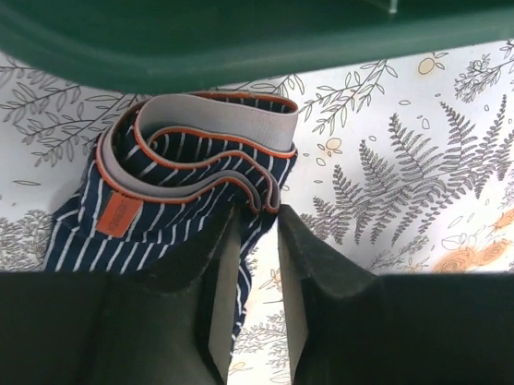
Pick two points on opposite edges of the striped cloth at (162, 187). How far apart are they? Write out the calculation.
Physical size ≈ 7.4 cm
Edge pixels: (88, 163), (272, 223)
Size in the image = √((272 − 88)² + (223 − 163)²) = 194 px
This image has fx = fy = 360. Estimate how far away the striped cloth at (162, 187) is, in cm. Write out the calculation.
Depth = focal length × physical size ÷ size in the image = 360 × 7.4 ÷ 194 = 13.7 cm
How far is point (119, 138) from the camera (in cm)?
11.9
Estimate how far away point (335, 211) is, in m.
0.20
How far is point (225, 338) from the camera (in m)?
0.12
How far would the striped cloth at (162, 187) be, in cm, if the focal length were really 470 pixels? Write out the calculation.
Depth = focal length × physical size ÷ size in the image = 470 × 7.4 ÷ 194 = 17.9 cm
